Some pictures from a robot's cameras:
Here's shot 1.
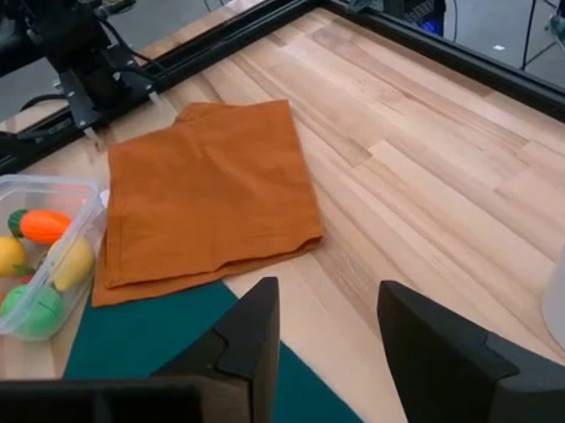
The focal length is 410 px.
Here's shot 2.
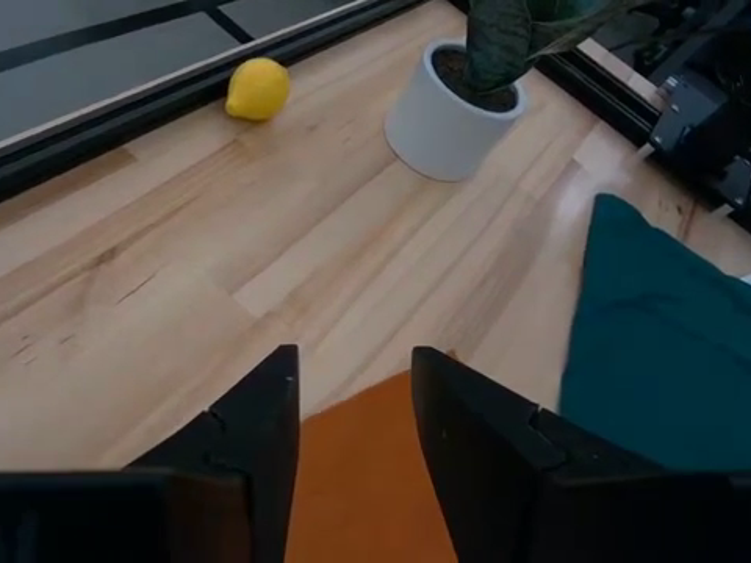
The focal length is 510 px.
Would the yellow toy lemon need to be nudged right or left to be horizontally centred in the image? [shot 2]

right

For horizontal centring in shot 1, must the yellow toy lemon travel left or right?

right

